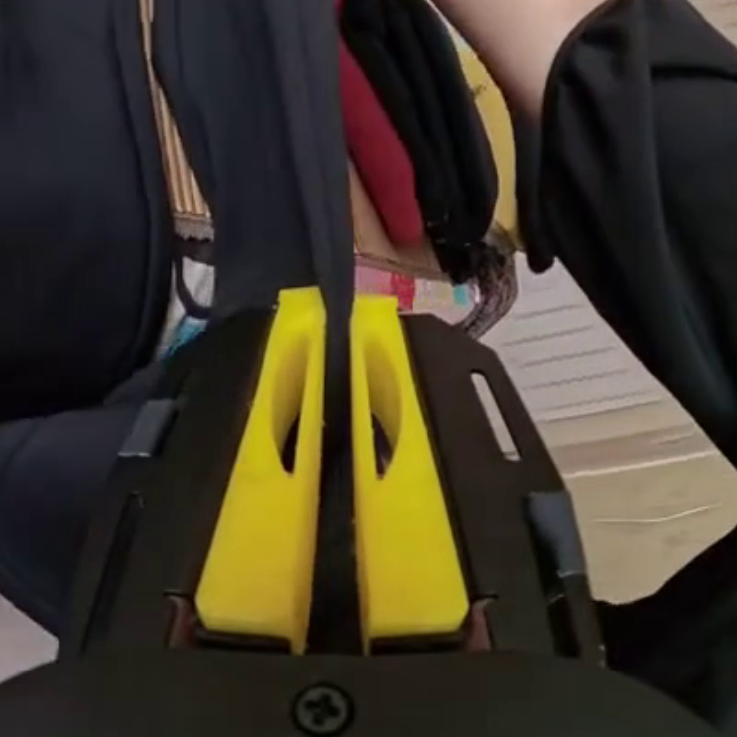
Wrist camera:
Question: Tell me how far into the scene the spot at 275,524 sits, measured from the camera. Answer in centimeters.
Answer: 7 cm

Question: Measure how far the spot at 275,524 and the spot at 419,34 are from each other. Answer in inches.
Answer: 26 in

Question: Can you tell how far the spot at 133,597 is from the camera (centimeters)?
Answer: 6 cm

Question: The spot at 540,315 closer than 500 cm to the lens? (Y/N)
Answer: Y

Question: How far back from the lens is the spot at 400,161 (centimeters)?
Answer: 64 cm

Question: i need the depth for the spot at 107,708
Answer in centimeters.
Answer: 5 cm

